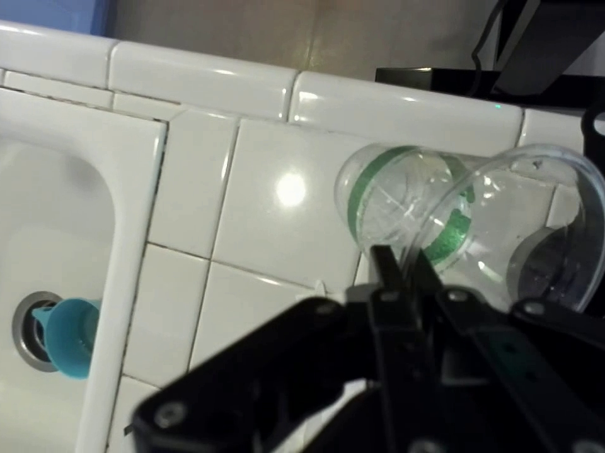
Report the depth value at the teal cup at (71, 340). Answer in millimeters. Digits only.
565

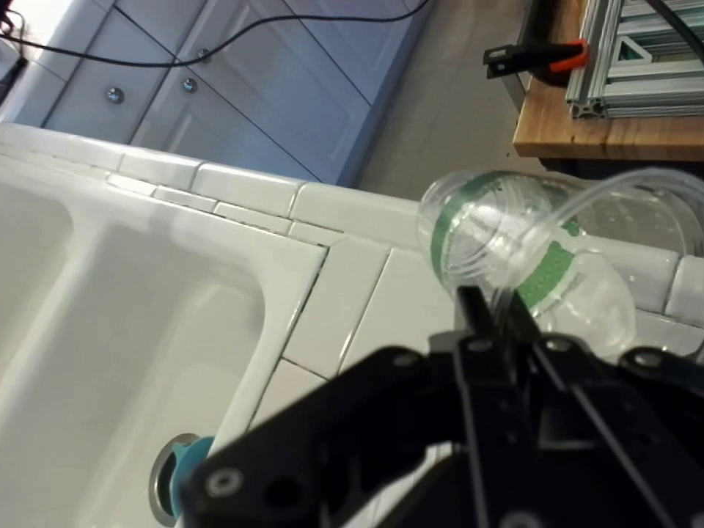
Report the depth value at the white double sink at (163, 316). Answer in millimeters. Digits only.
786

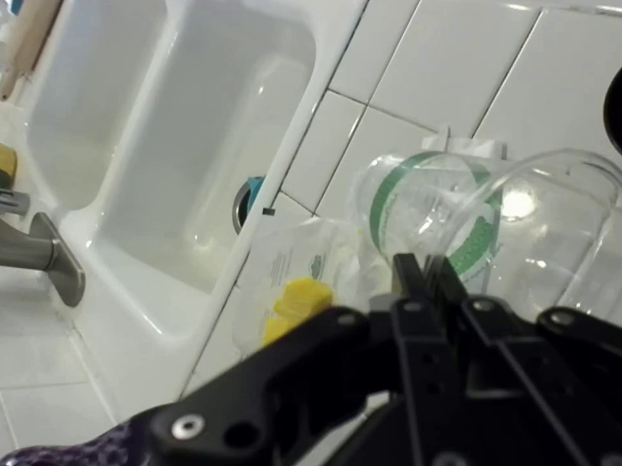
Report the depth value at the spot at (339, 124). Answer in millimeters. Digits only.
452

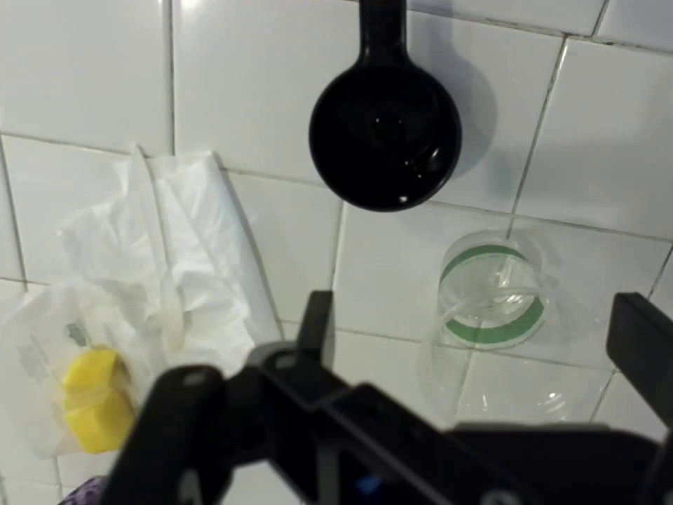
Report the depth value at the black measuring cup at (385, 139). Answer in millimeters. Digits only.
315

